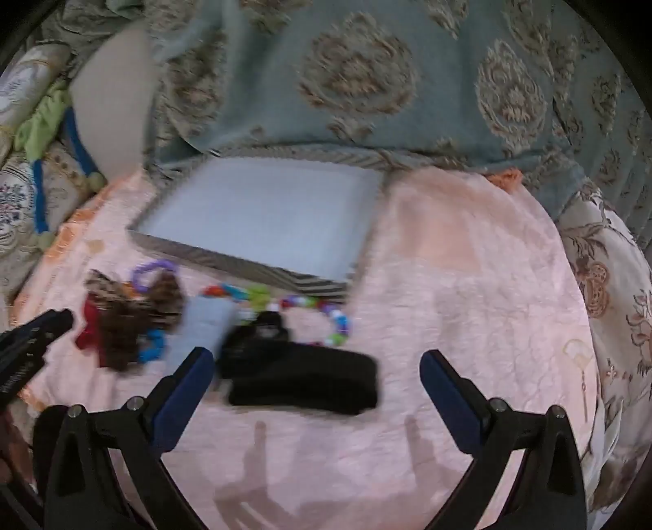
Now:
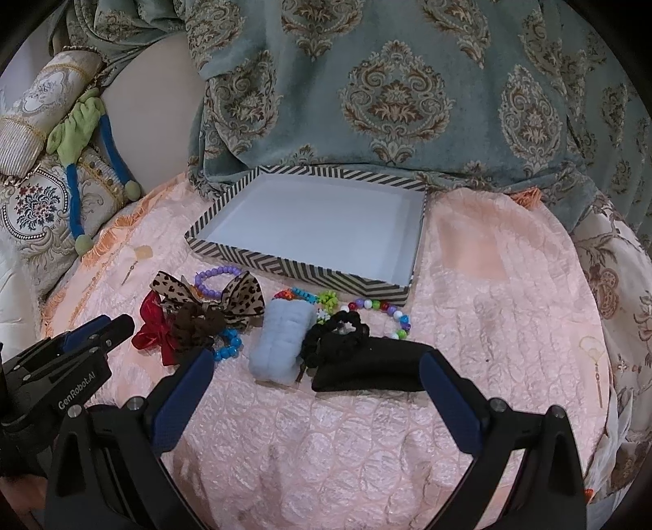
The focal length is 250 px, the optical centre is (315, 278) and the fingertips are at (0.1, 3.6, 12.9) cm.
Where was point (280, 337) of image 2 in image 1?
[192, 340]
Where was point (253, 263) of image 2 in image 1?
[187, 256]
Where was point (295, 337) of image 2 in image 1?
[210, 341]
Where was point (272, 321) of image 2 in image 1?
[188, 322]
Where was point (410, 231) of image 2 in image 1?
[362, 215]
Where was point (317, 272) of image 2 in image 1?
[246, 266]
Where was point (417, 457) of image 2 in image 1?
[350, 489]
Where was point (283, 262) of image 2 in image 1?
[212, 255]
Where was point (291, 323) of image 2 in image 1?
[204, 325]
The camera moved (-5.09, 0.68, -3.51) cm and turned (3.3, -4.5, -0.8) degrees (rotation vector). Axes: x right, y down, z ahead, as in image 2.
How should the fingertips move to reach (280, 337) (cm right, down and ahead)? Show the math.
In image 1: (192, 340)
Lens distortion: too large to triangulate
Depth ≈ 21.2 cm
Right of the camera = (x − centre x) × depth ÷ focal length = (280 − 315) × 21.2 ÷ 250 = -3.0 cm
Down from the camera = (y − centre y) × depth ÷ focal length = (337 − 278) × 21.2 ÷ 250 = 5.0 cm
Offset = (right, down, depth) − fingertips = (-3.0, 5.0, 21.2) − (0.1, 3.6, 12.9) = (-3.1, 1.4, 8.3) cm
Is that point where the fingertips would close? no
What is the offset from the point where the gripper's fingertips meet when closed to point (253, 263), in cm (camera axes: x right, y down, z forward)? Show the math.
In image 1: (187, 256)
Lens distortion: too large to triangulate
Depth ≈ 31.1 cm
Right of the camera = (x − centre x) × depth ÷ focal length = (253 − 315) × 31.1 ÷ 250 = -7.7 cm
Down from the camera = (y − centre y) × depth ÷ focal length = (263 − 278) × 31.1 ÷ 250 = -1.9 cm
Offset = (right, down, depth) − fingertips = (-7.7, -1.9, 31.1) − (0.1, 3.6, 12.9) = (-7.8, -5.5, 18.2) cm
Is that point where the fingertips would close? no
